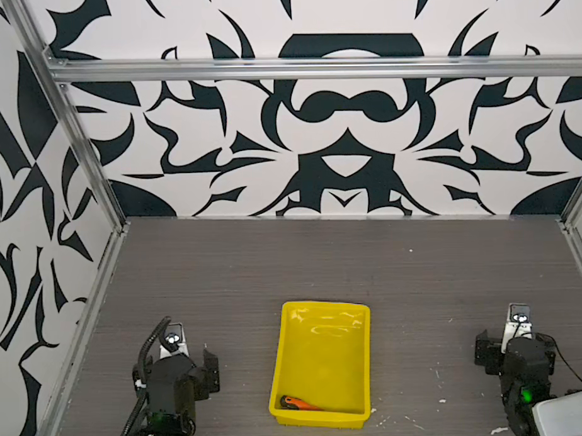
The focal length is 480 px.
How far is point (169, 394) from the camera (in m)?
0.663
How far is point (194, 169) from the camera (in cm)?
115.4
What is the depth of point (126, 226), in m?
1.257
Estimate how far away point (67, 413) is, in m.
0.924
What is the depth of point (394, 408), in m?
0.913
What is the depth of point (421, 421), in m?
0.903
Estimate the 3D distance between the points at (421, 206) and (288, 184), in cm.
35.4
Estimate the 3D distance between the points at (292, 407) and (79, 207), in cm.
68.7
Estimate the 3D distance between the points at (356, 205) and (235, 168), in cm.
32.5
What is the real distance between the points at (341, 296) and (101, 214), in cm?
66.0
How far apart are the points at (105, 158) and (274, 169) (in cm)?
41.0
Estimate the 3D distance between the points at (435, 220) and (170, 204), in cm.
69.6
